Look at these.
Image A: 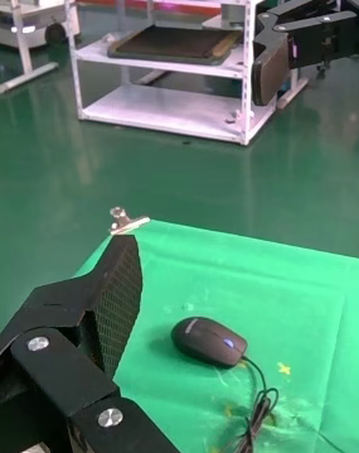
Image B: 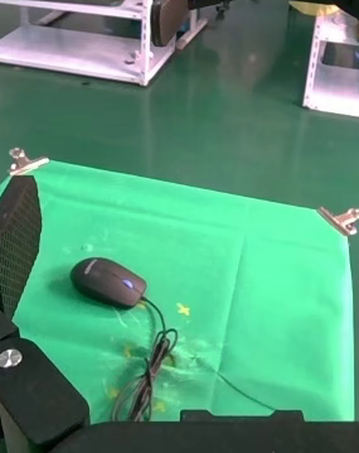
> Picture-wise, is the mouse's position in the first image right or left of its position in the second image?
right
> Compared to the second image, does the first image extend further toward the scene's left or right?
left
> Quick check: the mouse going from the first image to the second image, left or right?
left
